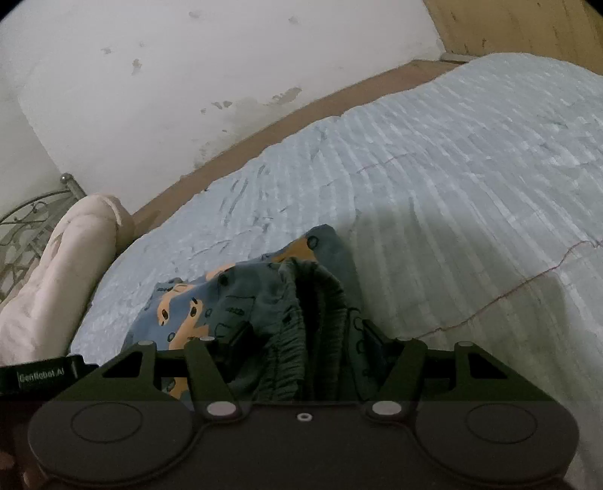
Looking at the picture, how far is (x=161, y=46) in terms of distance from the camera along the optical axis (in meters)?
0.916

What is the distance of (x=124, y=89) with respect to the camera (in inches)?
40.67

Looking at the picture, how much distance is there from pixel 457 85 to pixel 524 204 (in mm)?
326

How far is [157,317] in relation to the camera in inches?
8.33

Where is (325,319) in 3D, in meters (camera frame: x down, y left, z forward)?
(0.028, -0.009, 0.132)

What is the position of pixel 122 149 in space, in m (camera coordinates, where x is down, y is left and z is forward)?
(-0.627, 1.044, 1.256)

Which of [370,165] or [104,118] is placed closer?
[370,165]

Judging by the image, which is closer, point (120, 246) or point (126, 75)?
point (120, 246)

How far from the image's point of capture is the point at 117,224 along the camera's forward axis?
2.651ft

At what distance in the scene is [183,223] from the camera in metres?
0.512

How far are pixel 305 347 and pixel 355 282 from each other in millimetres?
68

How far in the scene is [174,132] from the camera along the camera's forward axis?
122.7 centimetres

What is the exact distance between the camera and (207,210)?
1.558 ft

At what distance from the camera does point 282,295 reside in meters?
0.139

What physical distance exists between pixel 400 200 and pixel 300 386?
6.76 inches

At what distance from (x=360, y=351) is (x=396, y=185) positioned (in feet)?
0.554

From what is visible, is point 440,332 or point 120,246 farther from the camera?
point 120,246

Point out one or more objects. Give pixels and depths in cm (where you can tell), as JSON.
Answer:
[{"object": "metal headboard", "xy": [22, 226]}, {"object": "white wall", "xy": [189, 75], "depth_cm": 104.0}, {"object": "rolled cream blanket", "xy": [56, 282]}, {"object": "pants", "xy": [189, 313], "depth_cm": 19.7}]
